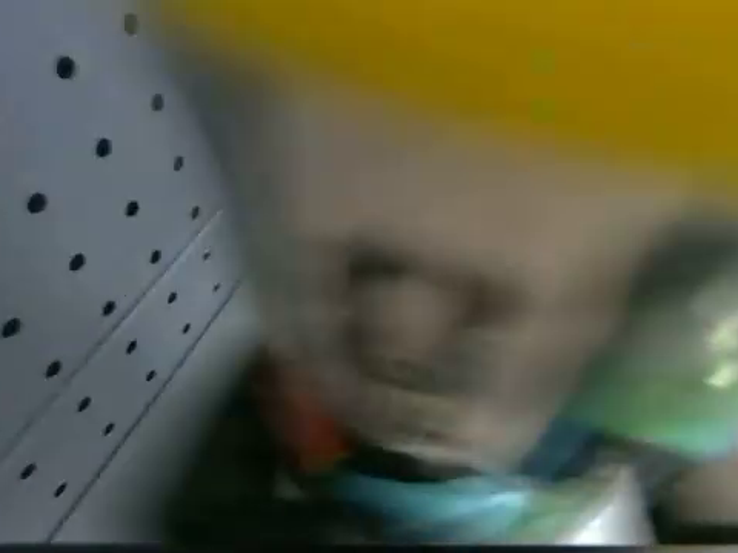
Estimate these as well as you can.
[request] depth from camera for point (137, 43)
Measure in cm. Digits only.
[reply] 16.0
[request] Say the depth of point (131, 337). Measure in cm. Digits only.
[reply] 20.0
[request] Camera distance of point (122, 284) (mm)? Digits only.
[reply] 187
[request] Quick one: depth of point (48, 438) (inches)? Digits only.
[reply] 7.0
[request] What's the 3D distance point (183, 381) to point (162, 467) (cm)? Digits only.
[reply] 3.7
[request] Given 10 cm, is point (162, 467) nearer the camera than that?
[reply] nope
